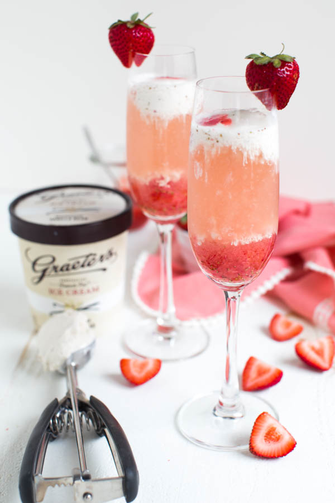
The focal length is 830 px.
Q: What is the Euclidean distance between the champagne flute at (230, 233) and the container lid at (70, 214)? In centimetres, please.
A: 18.2 cm.
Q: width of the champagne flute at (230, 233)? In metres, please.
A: 0.052 m.
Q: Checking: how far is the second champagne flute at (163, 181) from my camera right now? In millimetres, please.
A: 604 mm.
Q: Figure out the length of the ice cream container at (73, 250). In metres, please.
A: 0.116 m.
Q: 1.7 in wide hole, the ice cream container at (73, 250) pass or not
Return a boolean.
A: False
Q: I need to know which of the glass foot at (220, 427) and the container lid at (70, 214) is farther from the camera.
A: The container lid.
